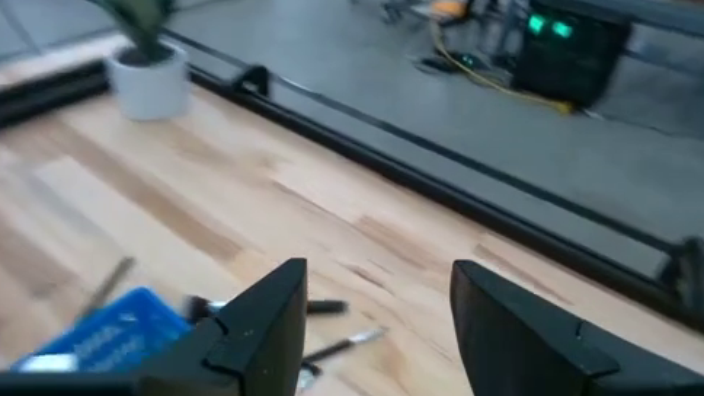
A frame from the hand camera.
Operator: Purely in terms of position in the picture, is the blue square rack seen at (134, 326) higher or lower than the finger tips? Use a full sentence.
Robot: In the picture, the blue square rack seen at (134, 326) appears lower than the finger tips.
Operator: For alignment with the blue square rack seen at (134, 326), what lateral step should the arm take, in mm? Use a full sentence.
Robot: To line the gripper up with the blue square rack seen at (134, 326), it needs to move 162 mm to the left.
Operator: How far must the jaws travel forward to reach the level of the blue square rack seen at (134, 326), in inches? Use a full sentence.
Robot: The fingertips would draw even with the blue square rack seen at (134, 326) after a forward move of 7.8 in.
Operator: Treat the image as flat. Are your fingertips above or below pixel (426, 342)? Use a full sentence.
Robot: In the image, the fingertips are above pixel (426, 342).
